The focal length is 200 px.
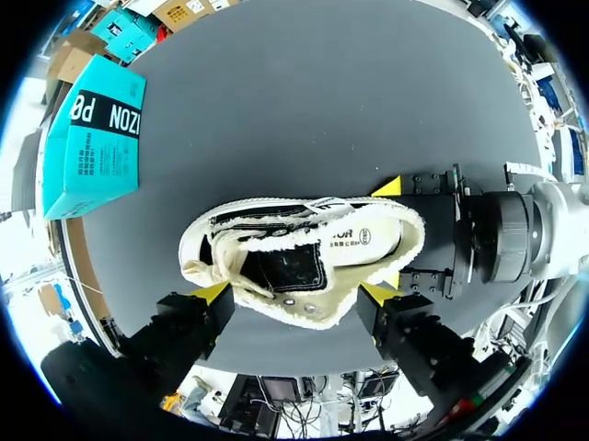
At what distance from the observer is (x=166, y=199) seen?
23.3 cm

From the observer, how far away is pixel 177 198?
23.0cm

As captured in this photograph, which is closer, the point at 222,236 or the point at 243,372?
the point at 222,236

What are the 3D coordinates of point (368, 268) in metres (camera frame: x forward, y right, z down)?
(0.175, 0.070, 0.051)

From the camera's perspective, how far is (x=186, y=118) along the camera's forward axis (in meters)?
0.218

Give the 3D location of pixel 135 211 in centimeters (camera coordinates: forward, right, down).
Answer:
(24.3, -26.8, -0.7)

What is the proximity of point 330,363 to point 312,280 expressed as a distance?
0.701 feet

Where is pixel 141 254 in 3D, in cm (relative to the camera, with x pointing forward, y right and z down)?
(25.1, -26.7, 6.7)

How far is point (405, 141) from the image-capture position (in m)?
0.192

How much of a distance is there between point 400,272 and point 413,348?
14.2cm

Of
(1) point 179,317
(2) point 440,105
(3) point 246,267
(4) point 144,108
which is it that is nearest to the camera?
(1) point 179,317

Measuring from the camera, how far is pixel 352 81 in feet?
0.624

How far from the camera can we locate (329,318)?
123mm

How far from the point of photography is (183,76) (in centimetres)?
21.1

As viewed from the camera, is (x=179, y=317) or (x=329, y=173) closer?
(x=179, y=317)

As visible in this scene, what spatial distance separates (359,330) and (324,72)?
341 mm

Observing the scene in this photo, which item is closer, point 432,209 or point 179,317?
point 179,317

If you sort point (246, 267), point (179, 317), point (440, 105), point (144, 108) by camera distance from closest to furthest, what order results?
1. point (179, 317)
2. point (246, 267)
3. point (440, 105)
4. point (144, 108)

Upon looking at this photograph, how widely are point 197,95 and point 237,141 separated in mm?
110

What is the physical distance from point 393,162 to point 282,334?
26.5 centimetres

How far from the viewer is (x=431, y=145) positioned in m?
0.188

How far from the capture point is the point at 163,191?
0.761ft

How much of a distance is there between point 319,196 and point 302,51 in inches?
7.89
